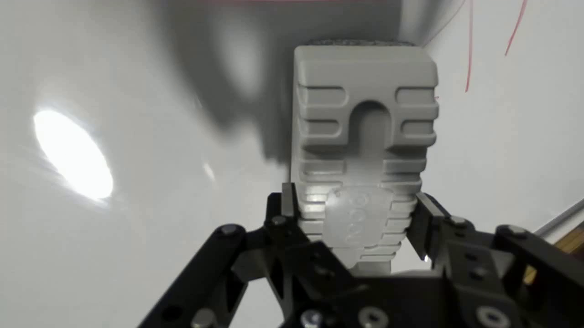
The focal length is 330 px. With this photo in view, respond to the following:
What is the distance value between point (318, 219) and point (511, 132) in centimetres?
19.2

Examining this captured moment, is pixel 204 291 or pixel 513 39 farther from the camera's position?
pixel 513 39

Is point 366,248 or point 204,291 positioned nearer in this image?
point 204,291

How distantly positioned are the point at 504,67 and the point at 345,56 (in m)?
0.141

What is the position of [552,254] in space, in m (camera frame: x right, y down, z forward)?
(0.085, 0.029, 0.110)

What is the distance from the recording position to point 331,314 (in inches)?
3.05

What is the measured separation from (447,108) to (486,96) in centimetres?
2.9

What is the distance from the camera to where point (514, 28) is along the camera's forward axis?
0.198 meters

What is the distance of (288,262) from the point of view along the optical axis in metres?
0.100

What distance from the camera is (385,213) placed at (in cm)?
15.6

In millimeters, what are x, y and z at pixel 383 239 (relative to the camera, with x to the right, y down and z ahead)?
(43, 36, 162)

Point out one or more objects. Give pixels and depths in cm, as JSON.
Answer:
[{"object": "grey ribbed whiteboard eraser", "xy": [364, 131], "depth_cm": 13.9}]

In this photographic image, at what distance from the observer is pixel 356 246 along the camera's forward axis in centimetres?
16.3

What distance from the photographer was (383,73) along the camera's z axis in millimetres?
131

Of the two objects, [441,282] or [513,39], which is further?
[513,39]

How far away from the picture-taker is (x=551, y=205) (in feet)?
1.133

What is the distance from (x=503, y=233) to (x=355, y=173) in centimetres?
5.9

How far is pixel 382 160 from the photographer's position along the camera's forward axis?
145mm
